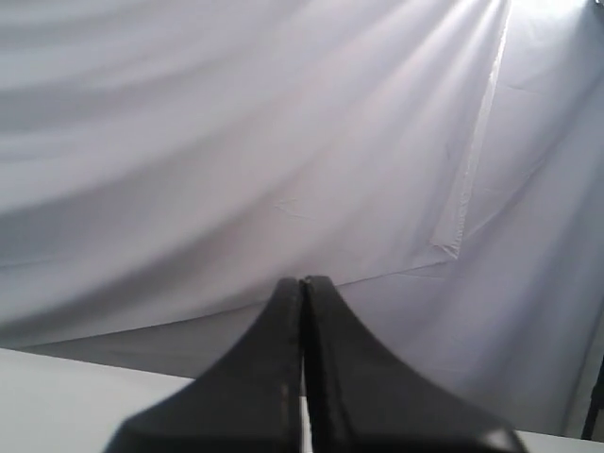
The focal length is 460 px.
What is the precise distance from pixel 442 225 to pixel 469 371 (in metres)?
0.373

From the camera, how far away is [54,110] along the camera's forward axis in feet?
2.854

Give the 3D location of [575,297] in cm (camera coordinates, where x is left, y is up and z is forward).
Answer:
(-70.0, -23.5, 119.6)

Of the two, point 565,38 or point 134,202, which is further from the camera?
point 565,38

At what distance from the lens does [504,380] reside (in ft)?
3.858

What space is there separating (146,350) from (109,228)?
0.286m

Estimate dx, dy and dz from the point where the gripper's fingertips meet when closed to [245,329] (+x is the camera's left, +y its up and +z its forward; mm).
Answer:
(124, -247, 923)

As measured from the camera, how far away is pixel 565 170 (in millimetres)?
1145

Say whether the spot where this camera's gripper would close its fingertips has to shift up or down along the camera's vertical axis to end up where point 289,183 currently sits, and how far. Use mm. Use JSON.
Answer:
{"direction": "up", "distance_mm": 79}

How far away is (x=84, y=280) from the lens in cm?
95.5

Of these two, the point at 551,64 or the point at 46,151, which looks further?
the point at 551,64

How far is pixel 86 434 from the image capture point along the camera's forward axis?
533mm

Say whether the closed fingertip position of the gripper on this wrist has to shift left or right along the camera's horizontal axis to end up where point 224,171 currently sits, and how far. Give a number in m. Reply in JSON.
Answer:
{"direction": "left", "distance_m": 0.158}

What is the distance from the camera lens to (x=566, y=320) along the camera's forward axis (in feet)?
3.932

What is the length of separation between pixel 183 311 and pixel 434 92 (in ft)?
2.394

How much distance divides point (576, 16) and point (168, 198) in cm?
100.7

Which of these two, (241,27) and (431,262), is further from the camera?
(431,262)

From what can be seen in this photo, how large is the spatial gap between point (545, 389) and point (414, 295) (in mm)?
459

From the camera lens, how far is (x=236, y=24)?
0.903m

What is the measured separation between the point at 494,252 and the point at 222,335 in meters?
0.679

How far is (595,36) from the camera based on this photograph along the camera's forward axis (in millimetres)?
1101

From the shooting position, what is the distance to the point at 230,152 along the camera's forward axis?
949 mm

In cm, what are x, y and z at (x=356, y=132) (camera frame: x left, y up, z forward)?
(-12.1, 15.8, 100.3)

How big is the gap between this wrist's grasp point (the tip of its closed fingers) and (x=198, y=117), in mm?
853

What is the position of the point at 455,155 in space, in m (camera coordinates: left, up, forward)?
(-0.357, 0.116, 1.075)
